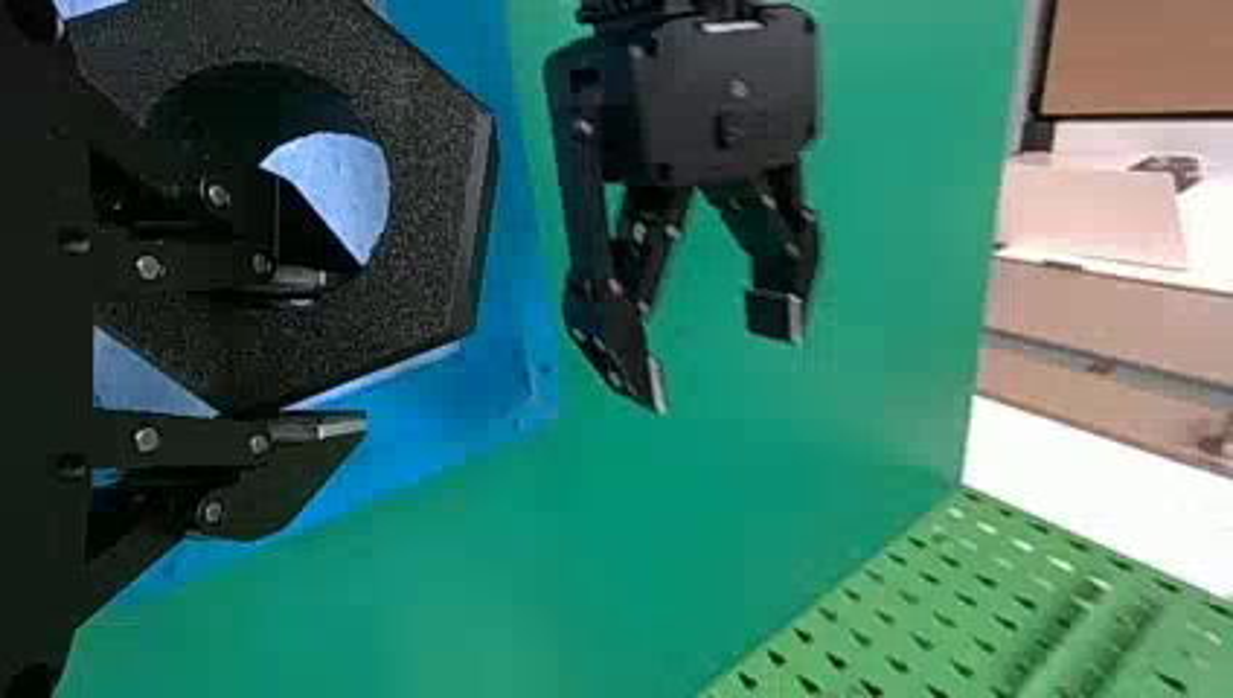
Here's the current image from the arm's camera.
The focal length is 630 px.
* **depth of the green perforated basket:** 81.1 centimetres
